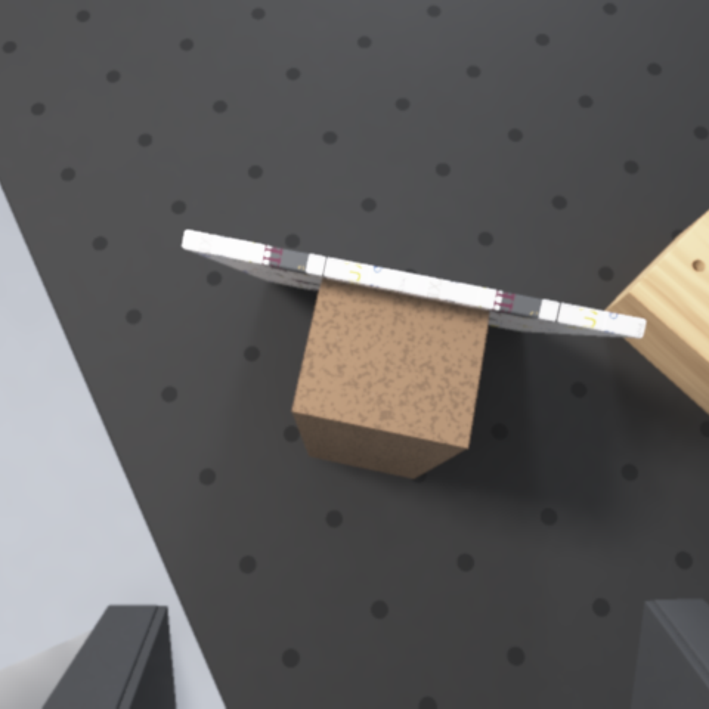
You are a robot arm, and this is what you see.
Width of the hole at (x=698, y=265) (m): 0.007
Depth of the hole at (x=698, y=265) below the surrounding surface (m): 0.008
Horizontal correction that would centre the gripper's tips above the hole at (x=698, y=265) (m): 0.247
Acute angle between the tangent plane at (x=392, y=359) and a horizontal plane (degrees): 0
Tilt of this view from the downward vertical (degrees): 14
